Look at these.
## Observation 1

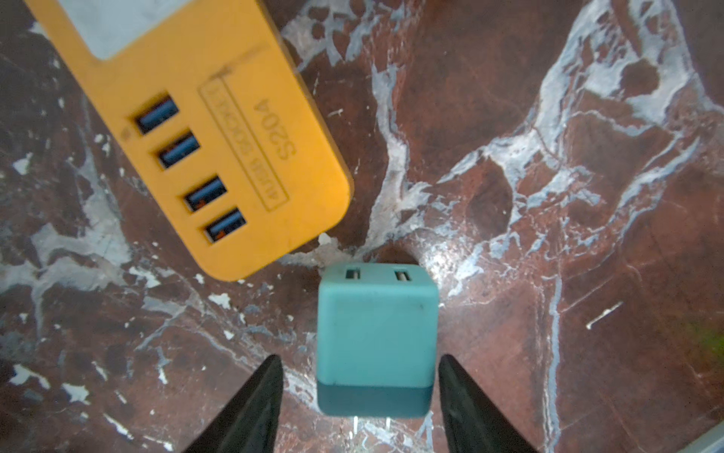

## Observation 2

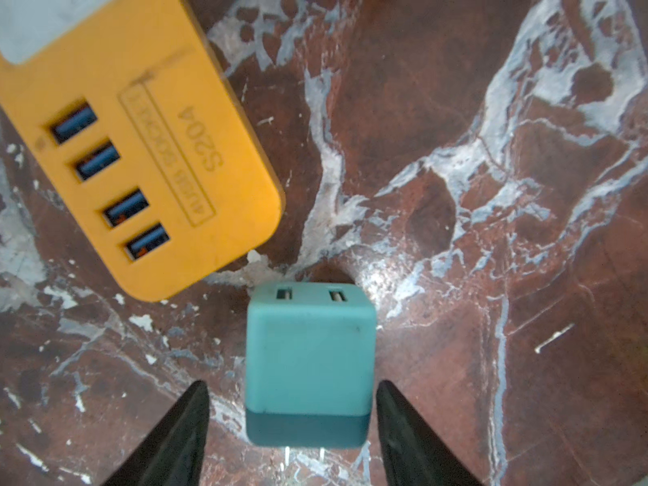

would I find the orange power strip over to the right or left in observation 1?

left

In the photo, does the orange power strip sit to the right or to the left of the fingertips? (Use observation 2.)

left

